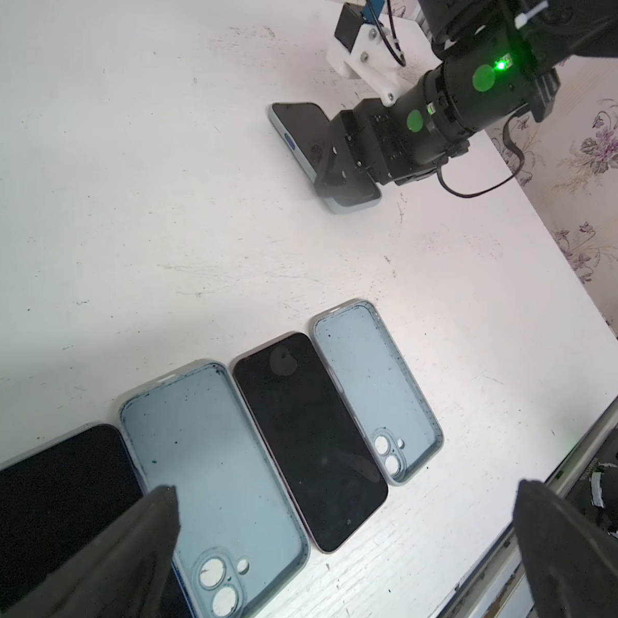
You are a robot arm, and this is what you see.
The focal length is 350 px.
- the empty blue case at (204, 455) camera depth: 9.4 in.
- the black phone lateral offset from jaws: 6.6 in left.
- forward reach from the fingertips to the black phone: 2.6 in.
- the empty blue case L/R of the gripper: Left.
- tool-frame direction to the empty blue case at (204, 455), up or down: Down.
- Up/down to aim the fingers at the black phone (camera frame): Down.
